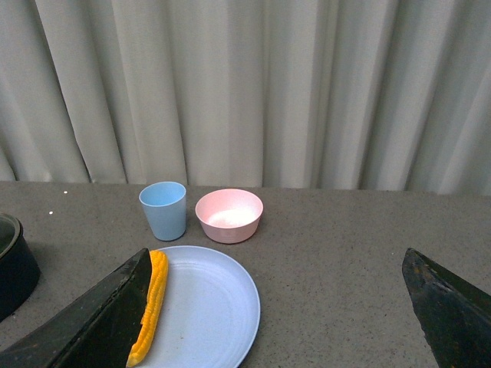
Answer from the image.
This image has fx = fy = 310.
Q: Can you estimate how long the cup is?
A: I make the cup about 10.2 cm.
Q: Please work out how wide the cup is.
A: Around 6.5 cm across.
